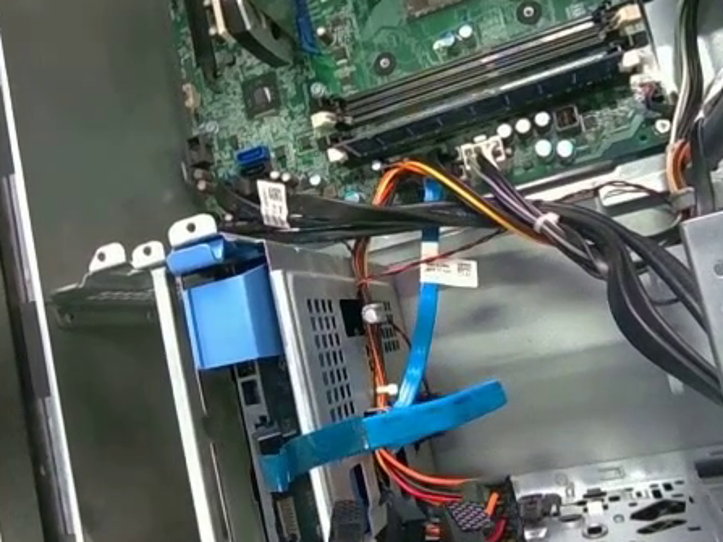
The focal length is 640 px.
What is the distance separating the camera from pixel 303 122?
351 mm

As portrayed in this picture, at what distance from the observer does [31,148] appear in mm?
240

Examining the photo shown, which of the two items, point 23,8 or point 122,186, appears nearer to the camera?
point 23,8

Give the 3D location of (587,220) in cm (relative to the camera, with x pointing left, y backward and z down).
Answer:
(-8.7, -24.7, -1.9)

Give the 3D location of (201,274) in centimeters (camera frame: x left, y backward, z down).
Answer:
(5.2, -20.8, 0.1)

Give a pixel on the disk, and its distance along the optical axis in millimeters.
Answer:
[233,311], 199 millimeters

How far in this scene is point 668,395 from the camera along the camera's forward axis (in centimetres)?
30.1

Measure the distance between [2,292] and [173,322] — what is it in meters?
0.06

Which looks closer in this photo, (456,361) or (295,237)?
(295,237)

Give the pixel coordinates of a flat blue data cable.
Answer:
(392, 426)

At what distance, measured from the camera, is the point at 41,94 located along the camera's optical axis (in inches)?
9.90

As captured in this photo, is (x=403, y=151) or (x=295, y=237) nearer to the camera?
(x=295, y=237)

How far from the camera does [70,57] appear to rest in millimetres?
279

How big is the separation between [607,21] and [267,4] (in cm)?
15.8

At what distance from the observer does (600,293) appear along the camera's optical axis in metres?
0.31

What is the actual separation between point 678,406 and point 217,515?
0.716 ft

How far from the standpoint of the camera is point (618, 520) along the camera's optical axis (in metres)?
0.25

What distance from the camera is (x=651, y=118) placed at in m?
0.29

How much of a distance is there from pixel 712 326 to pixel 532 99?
173 mm
